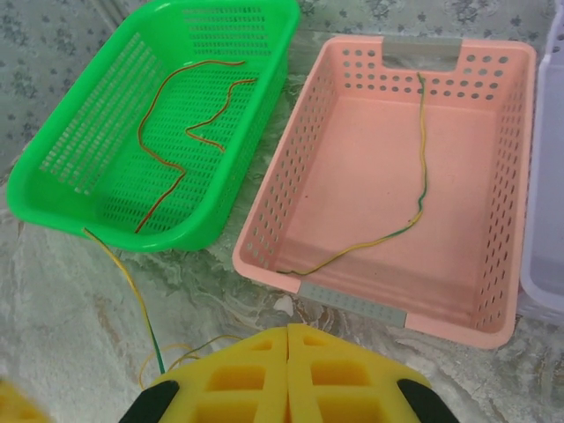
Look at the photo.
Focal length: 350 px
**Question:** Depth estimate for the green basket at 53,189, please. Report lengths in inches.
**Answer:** 16 inches

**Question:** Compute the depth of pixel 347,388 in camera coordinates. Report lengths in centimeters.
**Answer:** 6 centimeters

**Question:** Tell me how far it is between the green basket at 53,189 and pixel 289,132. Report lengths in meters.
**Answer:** 0.30 meters

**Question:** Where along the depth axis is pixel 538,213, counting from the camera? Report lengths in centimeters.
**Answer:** 33 centimeters

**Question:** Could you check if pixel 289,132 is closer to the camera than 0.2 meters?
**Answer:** Nope

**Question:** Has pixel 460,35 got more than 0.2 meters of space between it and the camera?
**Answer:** Yep

